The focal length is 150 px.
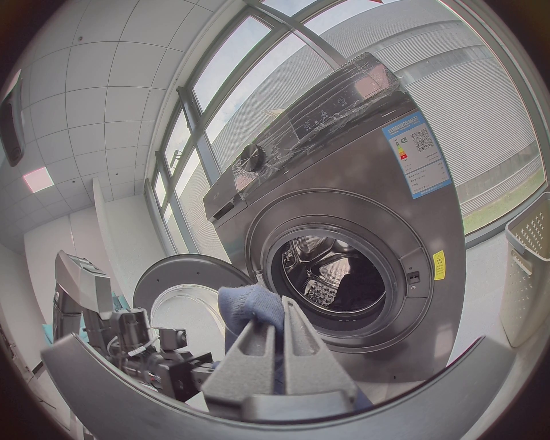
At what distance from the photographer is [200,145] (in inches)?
58.29

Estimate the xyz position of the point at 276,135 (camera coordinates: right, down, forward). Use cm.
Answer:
(0.3, -15.8, 25.6)

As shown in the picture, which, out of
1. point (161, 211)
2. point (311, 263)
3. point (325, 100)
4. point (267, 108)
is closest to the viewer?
point (325, 100)

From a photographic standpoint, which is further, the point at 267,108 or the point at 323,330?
the point at 267,108

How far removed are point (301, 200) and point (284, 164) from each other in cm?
7.4

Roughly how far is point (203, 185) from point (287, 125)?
6.006 feet

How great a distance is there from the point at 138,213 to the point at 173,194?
1765 millimetres

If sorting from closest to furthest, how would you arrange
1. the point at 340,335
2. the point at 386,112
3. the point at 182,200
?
the point at 386,112, the point at 340,335, the point at 182,200

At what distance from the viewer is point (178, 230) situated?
2.67 meters

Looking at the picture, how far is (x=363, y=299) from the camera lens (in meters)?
0.39

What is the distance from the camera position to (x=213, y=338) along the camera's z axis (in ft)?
0.96

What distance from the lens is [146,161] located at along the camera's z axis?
241.1 centimetres

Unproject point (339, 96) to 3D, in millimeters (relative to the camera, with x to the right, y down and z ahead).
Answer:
(96, -184, 173)

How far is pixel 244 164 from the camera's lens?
0.996 feet

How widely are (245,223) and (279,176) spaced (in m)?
0.16

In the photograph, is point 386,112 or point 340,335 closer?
point 386,112

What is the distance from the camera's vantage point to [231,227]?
42.5 centimetres

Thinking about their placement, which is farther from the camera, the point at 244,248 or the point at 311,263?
the point at 311,263

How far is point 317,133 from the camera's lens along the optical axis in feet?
0.69

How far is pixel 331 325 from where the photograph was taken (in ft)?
1.13

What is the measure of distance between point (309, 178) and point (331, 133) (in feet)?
0.27

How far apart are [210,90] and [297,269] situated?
2071 mm

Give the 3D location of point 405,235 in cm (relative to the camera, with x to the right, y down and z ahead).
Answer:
(20.2, 2.4, 18.5)
